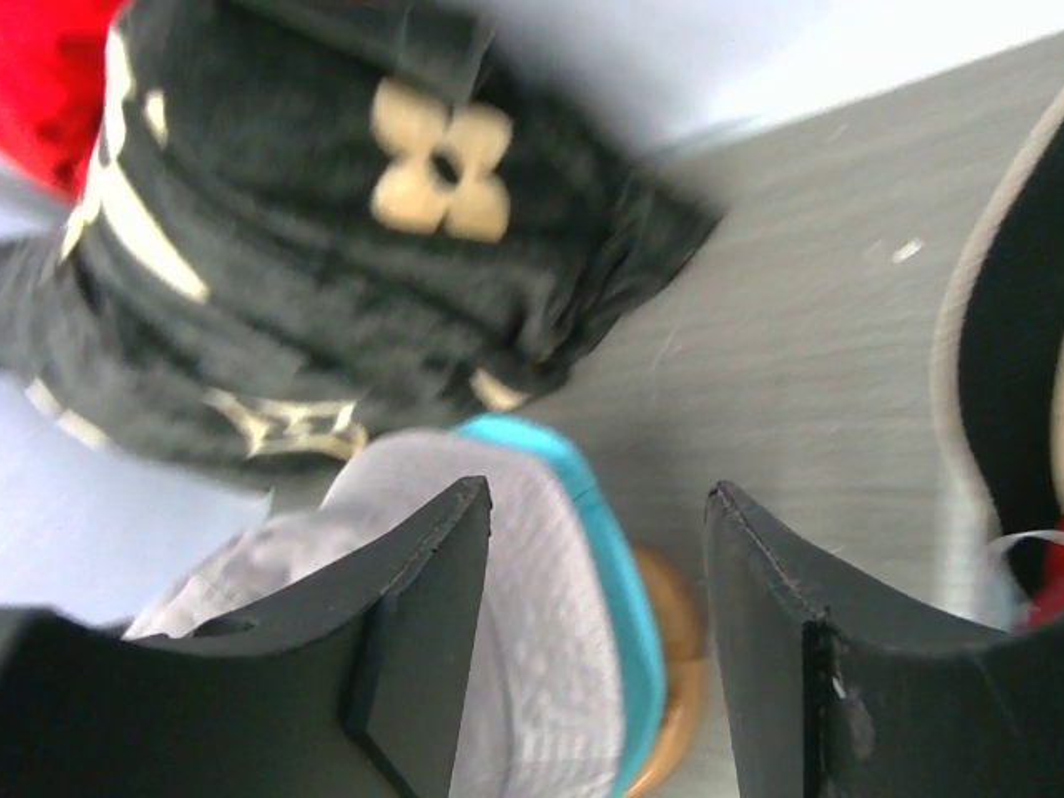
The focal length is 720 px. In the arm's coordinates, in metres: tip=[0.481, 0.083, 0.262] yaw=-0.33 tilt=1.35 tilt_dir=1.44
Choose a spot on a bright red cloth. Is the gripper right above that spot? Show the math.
Bright red cloth: at (25, 45)
Going straight down, the gripper lands at: (954, 608)
Error right in the picture ≈ -0.324 m
Error up in the picture ≈ 0.291 m
Picture right, in the arm's axes = (cos(yaw), sin(yaw)) = (cos(-0.33), sin(-0.33)) = (0.946, -0.324)
Picture up, in the arm's axes = (-sin(yaw), cos(yaw)) = (0.324, 0.946)
Move = error right * picture right + error up * picture up = -0.324 * (0.946, -0.324) + 0.291 * (0.324, 0.946) = (-0.212, 0.380) m
Target = tip + move = (0.481, 0.083) + (-0.212, 0.380) = (0.269, 0.463) m
Distance to move = sqrt((-0.212)^2 + 0.380^2) = 0.435 m
Lined up (within 0.02 m)? 0.435 >= 0.02, so no
